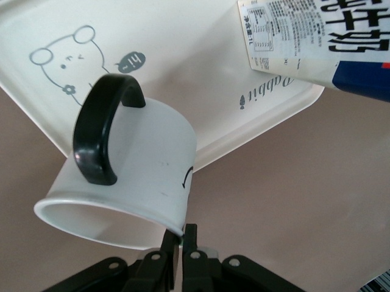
sensor-to-cup seen at <140, 165> distance	0.129 meters
point <224, 198> distance from lens	0.334 meters
camera proximity point <355, 166> vs the milk seen at <329, 42>	the milk seen at <329, 42>
more remote of point <327, 62> and point <228, 138>	point <228, 138>
point <3, 114> observed depth	0.212 meters
